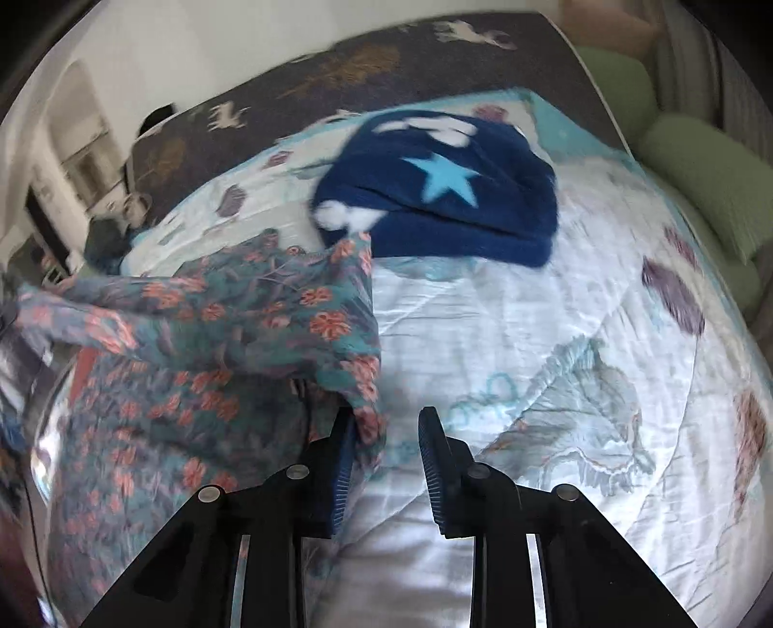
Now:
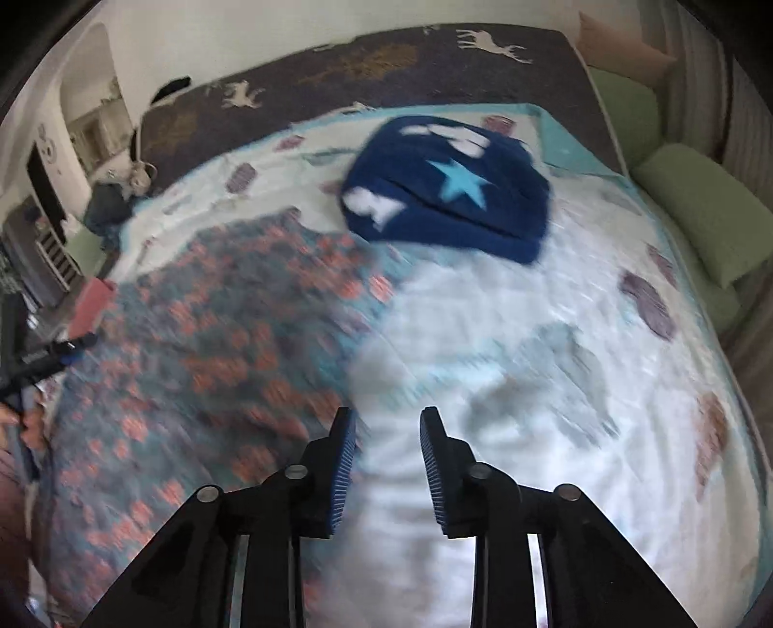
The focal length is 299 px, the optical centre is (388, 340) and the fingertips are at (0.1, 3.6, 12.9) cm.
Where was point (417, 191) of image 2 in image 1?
[394, 194]
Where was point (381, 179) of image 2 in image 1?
[353, 187]
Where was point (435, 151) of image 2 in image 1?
[413, 146]
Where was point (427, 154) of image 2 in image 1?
[404, 151]
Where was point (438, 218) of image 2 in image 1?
[425, 224]
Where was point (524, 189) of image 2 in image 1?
[523, 177]
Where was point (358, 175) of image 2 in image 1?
[327, 186]
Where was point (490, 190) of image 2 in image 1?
[480, 183]
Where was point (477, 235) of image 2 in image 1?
[474, 240]
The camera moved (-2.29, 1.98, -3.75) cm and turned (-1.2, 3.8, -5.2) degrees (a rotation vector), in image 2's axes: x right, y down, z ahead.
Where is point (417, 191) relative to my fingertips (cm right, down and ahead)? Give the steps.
Same point in image 1: (394, 194)
Lens distortion: small
With the camera's turn undone = (394, 194) rotated by (1.2, -3.8, 5.2) degrees = (388, 187)
Shift in x = 388 − 417 = -29 px
Pixels from centre = 388 − 388 = 0 px
Depth = (focal length × move right − pixels from centre × move ahead) ÷ shift = (299 × (-2.29) − 0 × (-3.75)) ÷ (-29) = (-684.71 − 0) ÷ (-29) = -684.71 ÷ (-29) = 23.6 cm
Right of the camera ≈ 2.5 cm
Down from the camera ≈ -13.0 cm
Offset = (right, down, depth) − fingertips = (2.5, -13.0, 23.6) − (0.1, 3.6, 12.9) = (2.4, -16.6, 10.7) cm
Would the fingertips close on that exact spot? no
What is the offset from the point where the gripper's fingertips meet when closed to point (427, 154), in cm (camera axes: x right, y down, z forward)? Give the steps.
Same point in image 1: (404, 151)
Lens distortion: too large to triangulate
Estimated depth ≈ 22.6 cm
Right of the camera ≈ 3.5 cm
Down from the camera ≈ -16.4 cm
Offset = (right, down, depth) − fingertips = (3.5, -16.4, 22.6) − (0.1, 3.6, 12.9) = (3.4, -20.0, 9.7) cm
Would the fingertips close on that exact spot? no
